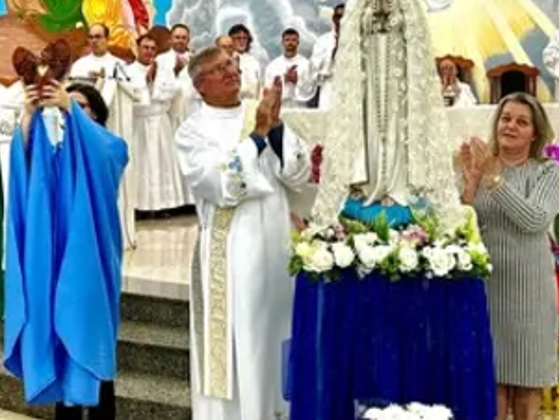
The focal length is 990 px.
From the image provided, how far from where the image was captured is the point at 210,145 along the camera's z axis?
4.42 m

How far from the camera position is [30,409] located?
5709 millimetres

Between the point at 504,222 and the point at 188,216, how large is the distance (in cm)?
599

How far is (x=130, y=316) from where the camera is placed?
18.1ft

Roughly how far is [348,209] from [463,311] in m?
0.60

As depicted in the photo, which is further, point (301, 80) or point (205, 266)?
point (301, 80)

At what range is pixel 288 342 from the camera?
4.27 m

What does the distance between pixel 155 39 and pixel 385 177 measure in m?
7.13

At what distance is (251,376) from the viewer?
176 inches

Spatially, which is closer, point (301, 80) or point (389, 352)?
point (389, 352)

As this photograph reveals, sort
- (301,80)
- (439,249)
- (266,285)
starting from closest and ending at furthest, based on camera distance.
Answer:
(439,249), (266,285), (301,80)

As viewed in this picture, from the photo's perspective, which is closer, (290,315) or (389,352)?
(389,352)

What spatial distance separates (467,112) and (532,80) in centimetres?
210

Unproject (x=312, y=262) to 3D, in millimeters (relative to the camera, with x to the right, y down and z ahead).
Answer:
(125, 196, 3768)

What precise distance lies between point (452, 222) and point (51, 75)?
81.6 inches

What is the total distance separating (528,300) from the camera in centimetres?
418

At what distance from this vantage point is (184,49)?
33.9 feet

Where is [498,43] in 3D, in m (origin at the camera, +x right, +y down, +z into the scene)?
(2.43, -1.86, 11.00)

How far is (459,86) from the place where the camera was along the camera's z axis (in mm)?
9051

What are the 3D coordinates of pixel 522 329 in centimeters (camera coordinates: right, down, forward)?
(101, 49, 420)

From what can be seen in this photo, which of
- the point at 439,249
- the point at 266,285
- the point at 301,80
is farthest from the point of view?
the point at 301,80

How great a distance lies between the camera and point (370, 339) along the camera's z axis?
12.7ft

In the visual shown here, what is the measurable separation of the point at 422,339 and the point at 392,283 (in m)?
0.24
